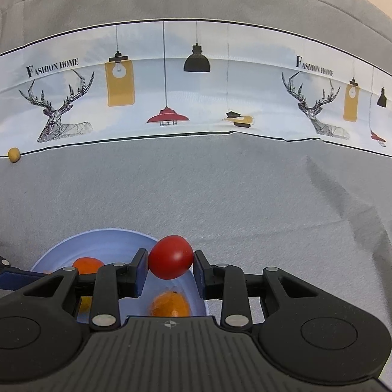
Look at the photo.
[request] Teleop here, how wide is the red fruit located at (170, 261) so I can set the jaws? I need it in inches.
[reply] 1.1 inches
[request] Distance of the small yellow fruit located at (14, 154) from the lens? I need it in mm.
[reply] 346 millimetres
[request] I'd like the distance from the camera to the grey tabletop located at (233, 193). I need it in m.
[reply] 0.309 metres
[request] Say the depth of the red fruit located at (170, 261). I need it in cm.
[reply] 13.0 centimetres
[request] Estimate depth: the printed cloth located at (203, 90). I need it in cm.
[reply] 44.9 centimetres
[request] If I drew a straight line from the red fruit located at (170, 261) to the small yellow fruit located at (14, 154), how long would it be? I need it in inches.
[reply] 15.3 inches
